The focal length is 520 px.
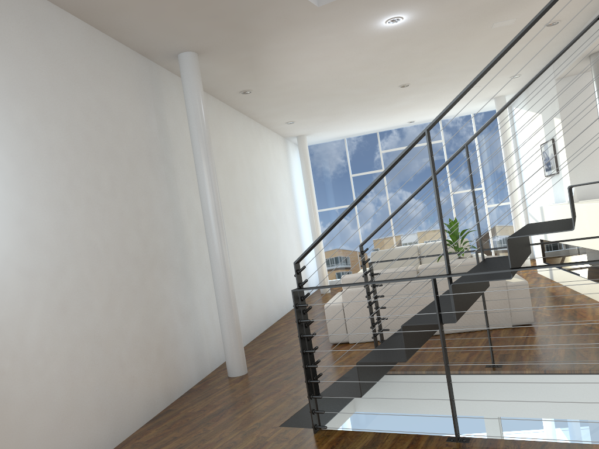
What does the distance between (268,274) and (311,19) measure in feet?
10.2

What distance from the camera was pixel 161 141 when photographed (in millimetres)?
3816

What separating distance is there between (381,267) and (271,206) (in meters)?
1.66

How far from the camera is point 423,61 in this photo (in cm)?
495

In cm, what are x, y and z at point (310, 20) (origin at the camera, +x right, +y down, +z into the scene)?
(7, -149, 355)

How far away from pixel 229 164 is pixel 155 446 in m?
3.09

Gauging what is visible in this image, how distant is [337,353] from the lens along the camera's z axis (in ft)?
13.2

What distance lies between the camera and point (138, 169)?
342 cm

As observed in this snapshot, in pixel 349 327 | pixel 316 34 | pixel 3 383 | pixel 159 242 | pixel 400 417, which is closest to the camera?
pixel 3 383

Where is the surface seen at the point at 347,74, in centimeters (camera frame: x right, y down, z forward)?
(46, -157, 498)

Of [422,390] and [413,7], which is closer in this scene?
[422,390]

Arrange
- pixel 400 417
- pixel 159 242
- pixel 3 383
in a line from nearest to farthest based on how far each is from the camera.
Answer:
pixel 3 383 → pixel 159 242 → pixel 400 417

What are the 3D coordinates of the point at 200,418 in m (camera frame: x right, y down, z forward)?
(-0.58, 1.05, 3.01)

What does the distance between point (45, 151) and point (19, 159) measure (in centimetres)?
20

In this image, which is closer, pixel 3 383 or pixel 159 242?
pixel 3 383

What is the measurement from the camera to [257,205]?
590 cm

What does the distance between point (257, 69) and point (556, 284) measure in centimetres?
384

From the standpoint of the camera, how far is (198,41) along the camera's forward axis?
3625 mm

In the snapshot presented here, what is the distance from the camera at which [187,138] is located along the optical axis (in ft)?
14.0

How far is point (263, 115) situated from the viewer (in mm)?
6122

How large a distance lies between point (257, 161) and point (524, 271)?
12.5ft

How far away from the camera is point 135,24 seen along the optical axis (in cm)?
321

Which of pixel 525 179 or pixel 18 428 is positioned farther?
pixel 525 179
